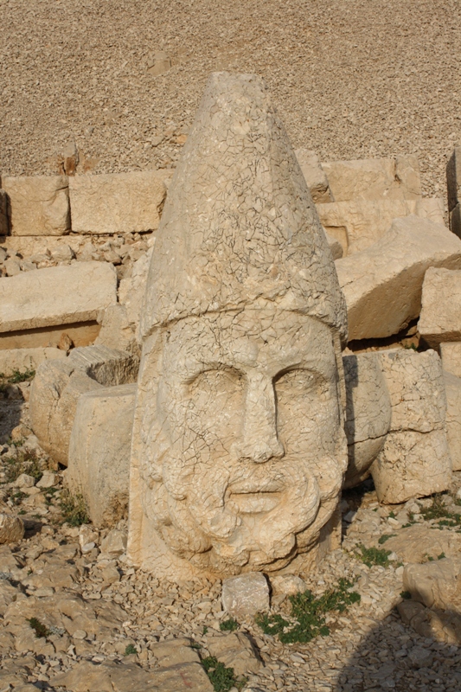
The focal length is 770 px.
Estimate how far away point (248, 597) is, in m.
2.992
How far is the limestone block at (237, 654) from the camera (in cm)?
273.0
